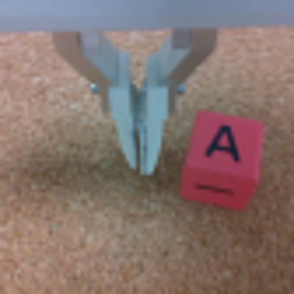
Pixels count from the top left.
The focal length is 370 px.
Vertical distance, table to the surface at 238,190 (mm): 21
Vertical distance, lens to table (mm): 181
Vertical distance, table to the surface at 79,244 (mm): 0
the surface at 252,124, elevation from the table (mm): 34
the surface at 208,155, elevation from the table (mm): 34
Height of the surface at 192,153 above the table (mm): 34
